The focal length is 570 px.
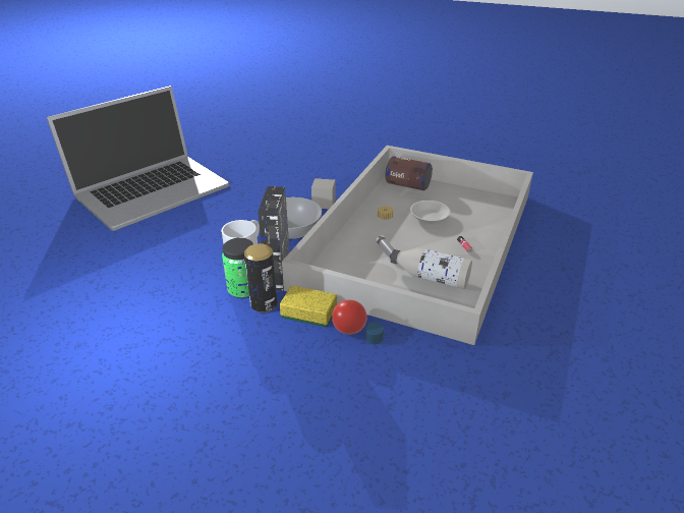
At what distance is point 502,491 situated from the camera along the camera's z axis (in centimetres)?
81.8

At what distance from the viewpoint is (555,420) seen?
0.918 meters

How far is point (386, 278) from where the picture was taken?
121.9 cm

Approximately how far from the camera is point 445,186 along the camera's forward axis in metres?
1.547

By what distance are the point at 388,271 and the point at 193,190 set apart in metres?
0.596

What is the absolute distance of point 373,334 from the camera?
3.439 feet

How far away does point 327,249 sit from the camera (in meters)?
1.306

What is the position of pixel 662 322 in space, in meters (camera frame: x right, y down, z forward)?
(0.624, 0.128, 1.107)

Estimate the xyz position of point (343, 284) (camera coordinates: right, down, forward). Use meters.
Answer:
(0.003, 0.054, 1.112)

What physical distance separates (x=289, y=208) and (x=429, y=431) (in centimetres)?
69.1

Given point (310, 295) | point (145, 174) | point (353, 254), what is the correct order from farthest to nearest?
point (145, 174) > point (353, 254) > point (310, 295)

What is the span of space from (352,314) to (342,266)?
224mm

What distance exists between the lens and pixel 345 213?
138.2cm

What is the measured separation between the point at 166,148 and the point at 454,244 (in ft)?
2.825

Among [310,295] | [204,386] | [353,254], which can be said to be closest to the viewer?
[204,386]

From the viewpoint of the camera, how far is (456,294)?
3.852 feet

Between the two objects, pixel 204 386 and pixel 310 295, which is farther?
pixel 310 295

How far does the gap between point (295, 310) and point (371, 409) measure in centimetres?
25.6

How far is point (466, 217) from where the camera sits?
141.9cm

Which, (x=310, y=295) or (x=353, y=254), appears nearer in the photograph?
(x=310, y=295)

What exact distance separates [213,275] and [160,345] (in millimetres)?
220

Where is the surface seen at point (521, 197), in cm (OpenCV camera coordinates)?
(42.6, -13.9, 135.3)
